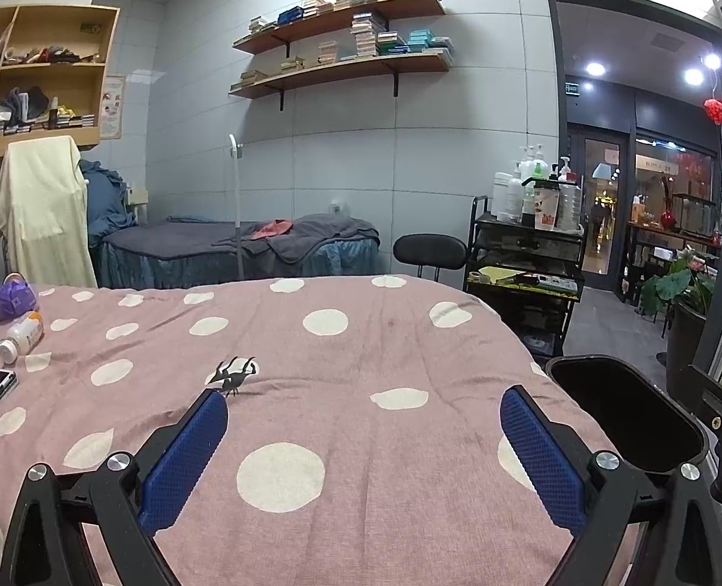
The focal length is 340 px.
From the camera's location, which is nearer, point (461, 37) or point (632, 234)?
point (461, 37)

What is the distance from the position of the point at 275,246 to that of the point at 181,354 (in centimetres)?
65.2

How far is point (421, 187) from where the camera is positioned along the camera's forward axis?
1.450 meters

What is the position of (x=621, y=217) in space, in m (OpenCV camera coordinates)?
(3.252, -0.954, 3.273)

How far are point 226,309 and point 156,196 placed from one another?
253.5 cm

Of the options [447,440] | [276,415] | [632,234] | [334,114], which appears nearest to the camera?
[447,440]

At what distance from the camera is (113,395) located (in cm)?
31.7

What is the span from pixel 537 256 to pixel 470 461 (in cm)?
80.5

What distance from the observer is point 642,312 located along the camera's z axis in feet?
9.228

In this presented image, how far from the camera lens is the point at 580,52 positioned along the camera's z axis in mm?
2560

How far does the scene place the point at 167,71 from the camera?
2.075 metres

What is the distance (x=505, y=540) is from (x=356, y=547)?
9.0cm

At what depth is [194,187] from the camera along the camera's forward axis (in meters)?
2.166

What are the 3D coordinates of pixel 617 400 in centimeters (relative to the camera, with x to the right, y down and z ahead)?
(45.9, 19.2, 46.1)

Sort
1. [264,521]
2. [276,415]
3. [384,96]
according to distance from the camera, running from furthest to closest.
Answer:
[384,96], [276,415], [264,521]

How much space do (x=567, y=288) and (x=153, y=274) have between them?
1.590 m

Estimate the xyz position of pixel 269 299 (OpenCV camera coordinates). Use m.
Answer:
(-0.167, 0.013, 0.605)

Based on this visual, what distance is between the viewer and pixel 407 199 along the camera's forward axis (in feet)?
4.903

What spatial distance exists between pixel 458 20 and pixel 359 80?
57.3cm

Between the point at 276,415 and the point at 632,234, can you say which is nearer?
the point at 276,415

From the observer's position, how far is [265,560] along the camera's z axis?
0.153m

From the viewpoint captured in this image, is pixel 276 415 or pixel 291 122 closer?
pixel 276 415

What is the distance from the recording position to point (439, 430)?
26.2cm
